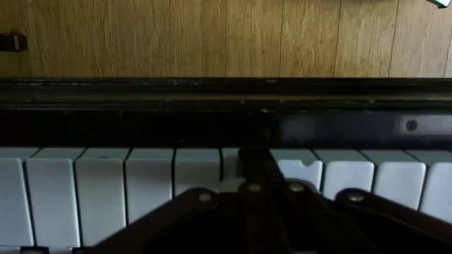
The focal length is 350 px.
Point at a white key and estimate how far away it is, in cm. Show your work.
Position in the image: (100, 181)
Edges: (78, 197), (124, 197)
Apparent size = 124 - 78 = 46 px
Actual size ≈ 2.2 cm
Distance from the camera = focal length * actual size / apparent size = 350 * 2.2 / 46 = 16.7 cm
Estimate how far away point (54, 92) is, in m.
0.20
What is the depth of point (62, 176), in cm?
16.9
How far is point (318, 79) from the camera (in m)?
0.22
